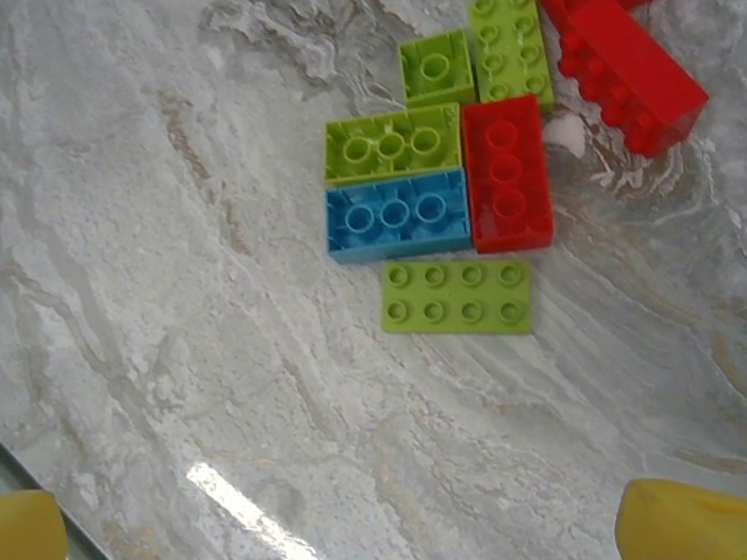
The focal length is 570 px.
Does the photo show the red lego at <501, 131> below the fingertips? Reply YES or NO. NO.
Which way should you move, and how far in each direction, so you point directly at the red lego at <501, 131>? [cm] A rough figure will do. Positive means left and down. (-7, -3)
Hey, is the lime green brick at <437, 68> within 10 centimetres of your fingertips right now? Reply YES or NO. NO.
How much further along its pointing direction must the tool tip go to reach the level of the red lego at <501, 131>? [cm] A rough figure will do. 18
